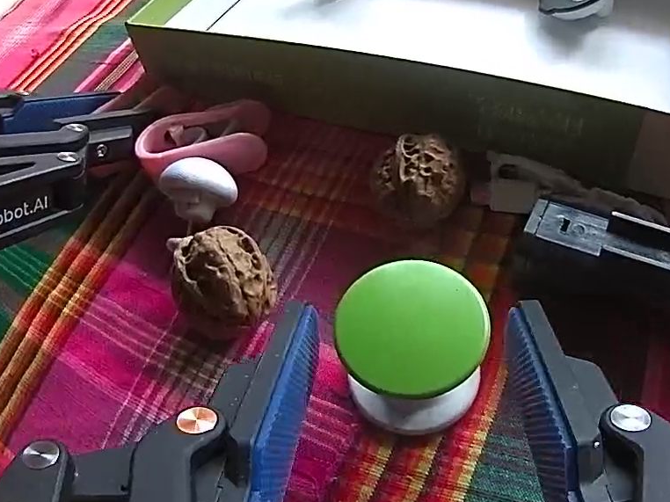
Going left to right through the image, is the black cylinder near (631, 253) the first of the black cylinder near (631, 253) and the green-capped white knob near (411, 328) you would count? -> No.
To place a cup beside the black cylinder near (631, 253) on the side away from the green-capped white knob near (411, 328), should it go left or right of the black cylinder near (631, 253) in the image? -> Right.
